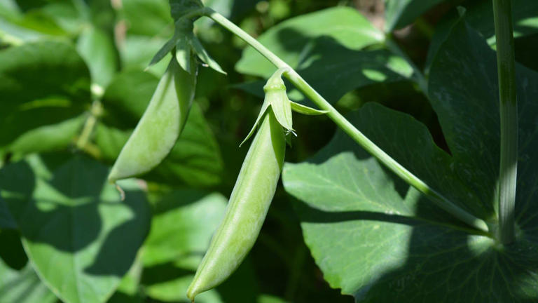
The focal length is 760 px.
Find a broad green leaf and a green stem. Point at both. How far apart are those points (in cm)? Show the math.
Broad green leaf: pixel (342, 69), depth ≈ 28.1 cm
Green stem: pixel (352, 128), depth ≈ 21.6 cm
Gap across the image ≈ 2.4 cm
Depth gap = 28.1 − 21.6 = 6.5 cm
Straight-line distance = √(gap across the image² + depth gap²) = √(2.4² + 6.5²) = 6.9 cm
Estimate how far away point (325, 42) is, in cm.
30.1
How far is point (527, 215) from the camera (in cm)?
23.8
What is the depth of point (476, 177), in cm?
24.1
